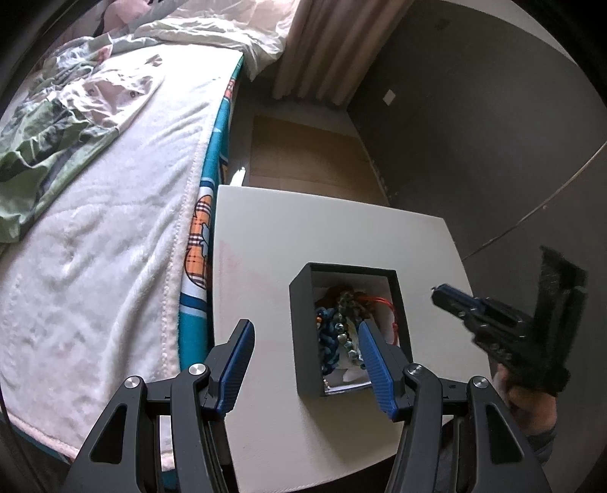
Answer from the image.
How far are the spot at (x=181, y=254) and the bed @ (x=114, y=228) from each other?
9.6 centimetres.
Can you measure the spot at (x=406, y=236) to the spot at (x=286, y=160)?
82.0 centimetres.
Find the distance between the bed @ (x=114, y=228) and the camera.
19.9 centimetres.
